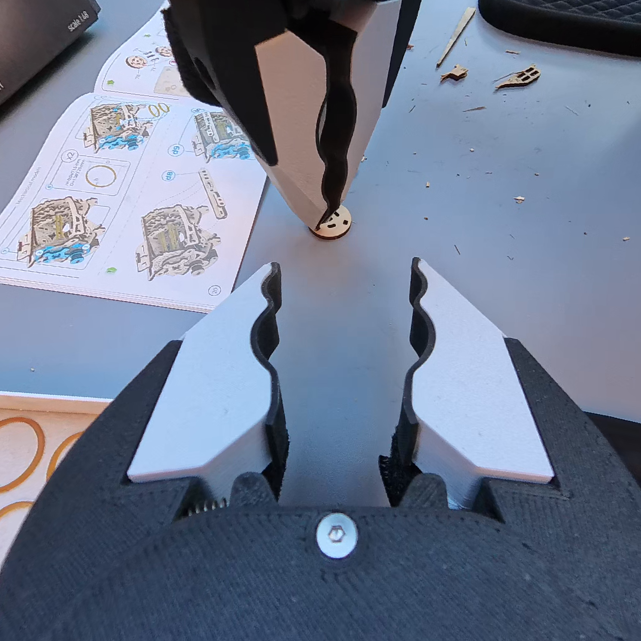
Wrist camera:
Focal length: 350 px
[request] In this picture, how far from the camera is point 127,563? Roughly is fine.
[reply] Its depth is about 5 centimetres.
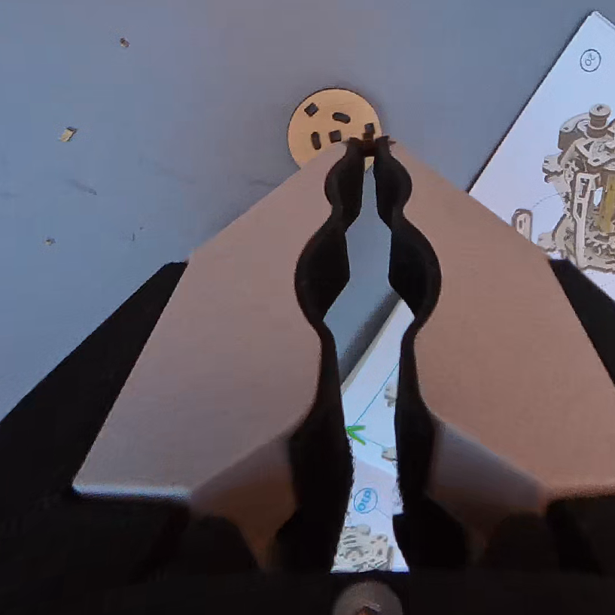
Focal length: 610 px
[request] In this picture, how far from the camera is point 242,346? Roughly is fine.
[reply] Its depth is about 9 centimetres.
